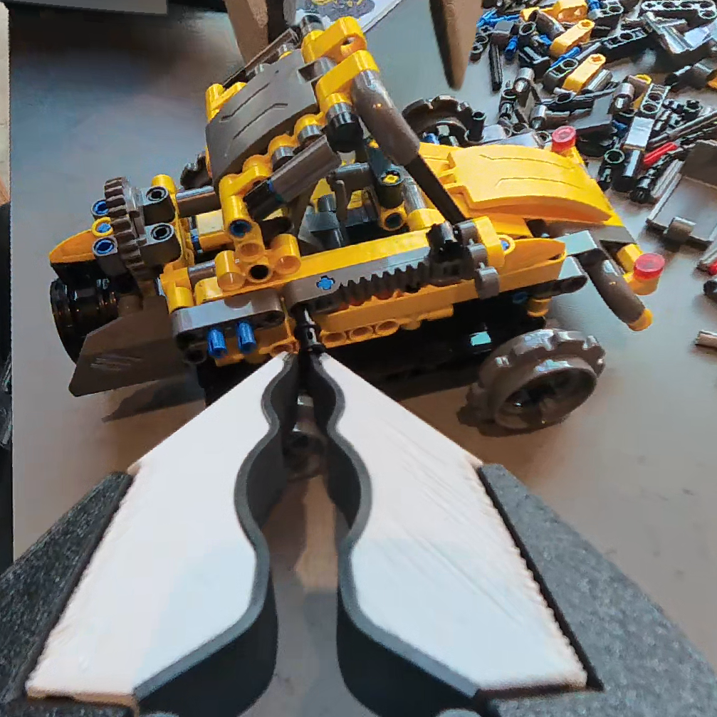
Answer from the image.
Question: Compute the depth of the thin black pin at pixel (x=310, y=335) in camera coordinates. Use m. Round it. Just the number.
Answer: 0.15

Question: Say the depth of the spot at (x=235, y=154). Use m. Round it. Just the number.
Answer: 0.15

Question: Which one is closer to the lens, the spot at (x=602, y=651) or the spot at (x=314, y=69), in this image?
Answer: spot at (x=602, y=651)

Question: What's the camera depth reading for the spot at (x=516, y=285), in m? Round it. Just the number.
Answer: 0.18

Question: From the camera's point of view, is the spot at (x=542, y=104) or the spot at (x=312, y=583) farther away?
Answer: spot at (x=542, y=104)

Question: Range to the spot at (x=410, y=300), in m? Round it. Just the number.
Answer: 0.16

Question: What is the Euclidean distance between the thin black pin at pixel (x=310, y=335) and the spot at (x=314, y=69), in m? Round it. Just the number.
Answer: 0.07

